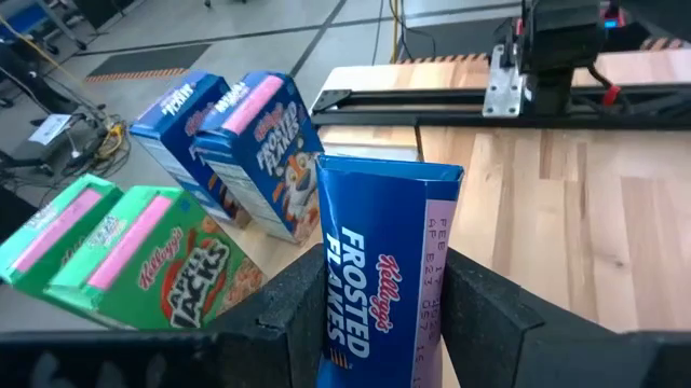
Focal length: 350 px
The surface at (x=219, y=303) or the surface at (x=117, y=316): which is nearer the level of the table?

The surface at (x=219, y=303) is lower.

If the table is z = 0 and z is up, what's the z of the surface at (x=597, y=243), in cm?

It's 0.0 cm up.

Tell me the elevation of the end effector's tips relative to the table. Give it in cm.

I'd estimate 28.9 cm.

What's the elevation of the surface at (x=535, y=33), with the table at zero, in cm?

Its height is 14.6 cm.

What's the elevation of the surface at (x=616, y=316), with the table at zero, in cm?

Its height is 0.0 cm.

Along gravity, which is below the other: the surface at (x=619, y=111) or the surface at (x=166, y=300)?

It's the surface at (x=619, y=111).

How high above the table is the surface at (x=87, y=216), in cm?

It's 26.5 cm up.

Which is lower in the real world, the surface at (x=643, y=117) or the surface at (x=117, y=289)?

It's the surface at (x=643, y=117).

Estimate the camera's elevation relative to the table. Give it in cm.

It's 38.5 cm up.

